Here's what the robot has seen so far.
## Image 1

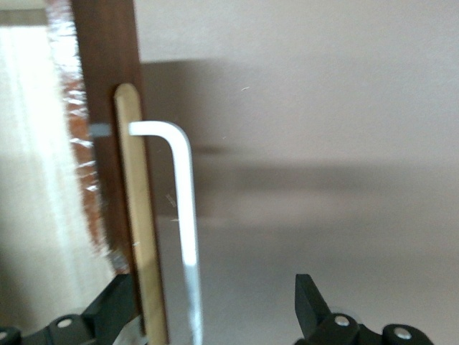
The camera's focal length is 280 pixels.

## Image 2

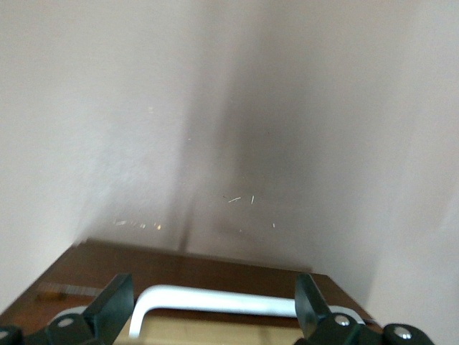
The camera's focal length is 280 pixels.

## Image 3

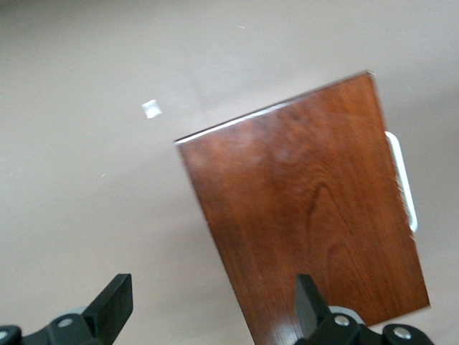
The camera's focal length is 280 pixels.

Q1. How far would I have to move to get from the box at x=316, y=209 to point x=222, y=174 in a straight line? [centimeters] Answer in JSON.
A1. {"estimate_cm": 13.1}

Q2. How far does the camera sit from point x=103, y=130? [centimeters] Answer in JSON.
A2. {"estimate_cm": 54.6}

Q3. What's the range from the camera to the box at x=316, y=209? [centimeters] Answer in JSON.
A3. {"estimate_cm": 36.4}

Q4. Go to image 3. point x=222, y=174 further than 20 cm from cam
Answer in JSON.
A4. {"estimate": true}

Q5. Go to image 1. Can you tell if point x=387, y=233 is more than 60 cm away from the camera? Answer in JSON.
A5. {"estimate": false}

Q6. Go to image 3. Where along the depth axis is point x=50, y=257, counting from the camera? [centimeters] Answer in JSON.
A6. {"estimate_cm": 58.5}

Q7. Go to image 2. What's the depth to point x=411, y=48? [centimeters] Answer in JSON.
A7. {"estimate_cm": 38.2}

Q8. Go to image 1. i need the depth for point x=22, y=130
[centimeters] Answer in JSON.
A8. {"estimate_cm": 19.5}

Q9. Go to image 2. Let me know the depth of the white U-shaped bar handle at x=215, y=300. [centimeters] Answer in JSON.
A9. {"estimate_cm": 21.9}

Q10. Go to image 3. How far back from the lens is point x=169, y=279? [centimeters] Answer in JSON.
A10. {"estimate_cm": 60.0}

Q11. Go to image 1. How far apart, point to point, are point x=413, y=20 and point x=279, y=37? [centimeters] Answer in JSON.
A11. {"estimate_cm": 12.7}

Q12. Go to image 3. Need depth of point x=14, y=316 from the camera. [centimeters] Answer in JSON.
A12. {"estimate_cm": 60.3}

